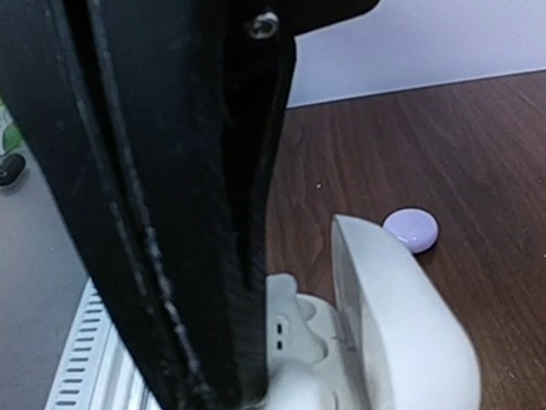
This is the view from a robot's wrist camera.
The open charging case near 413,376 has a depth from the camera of 6.5 cm.
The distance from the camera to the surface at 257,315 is 6.4 cm.
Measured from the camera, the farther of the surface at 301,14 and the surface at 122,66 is the surface at 301,14.
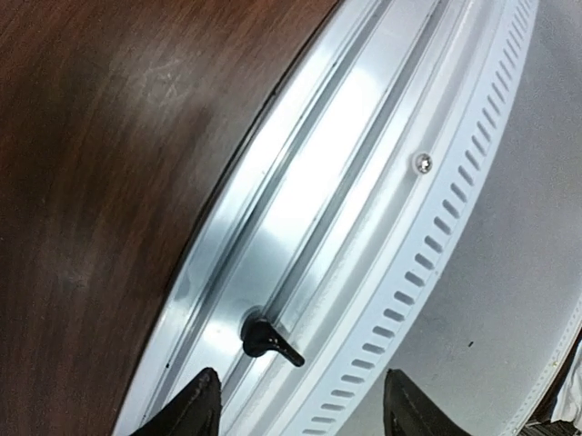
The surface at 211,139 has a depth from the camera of 11.0 cm.
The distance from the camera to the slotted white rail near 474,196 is 16.3 cm.
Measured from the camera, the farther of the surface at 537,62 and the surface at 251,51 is the surface at 537,62.
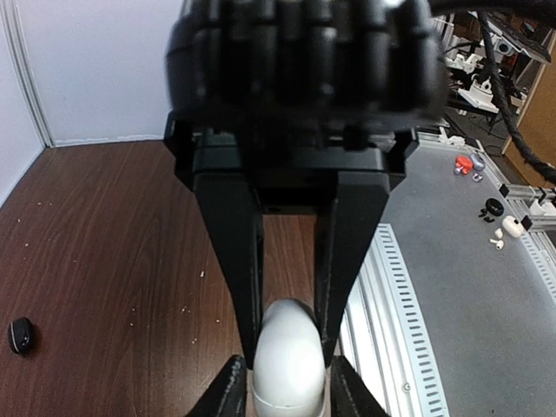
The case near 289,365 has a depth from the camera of 8.1 cm.
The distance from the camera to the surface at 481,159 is 66.0 cm.
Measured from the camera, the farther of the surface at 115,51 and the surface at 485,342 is the surface at 115,51.
